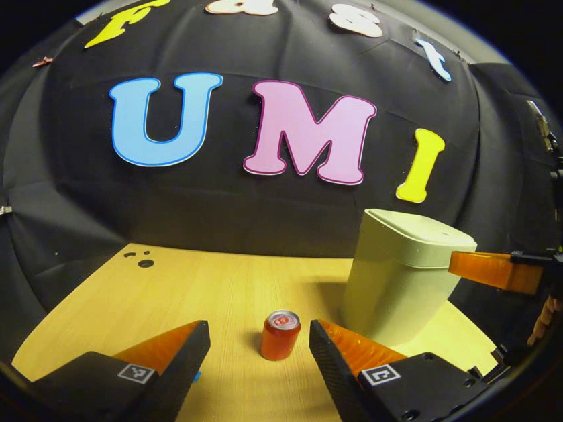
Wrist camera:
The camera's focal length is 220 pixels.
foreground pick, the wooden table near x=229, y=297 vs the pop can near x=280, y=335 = the pop can
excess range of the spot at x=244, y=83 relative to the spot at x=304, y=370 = 0.195 meters
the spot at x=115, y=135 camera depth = 0.452 meters
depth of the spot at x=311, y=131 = 0.550 meters
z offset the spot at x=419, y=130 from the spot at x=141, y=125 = 0.092 meters
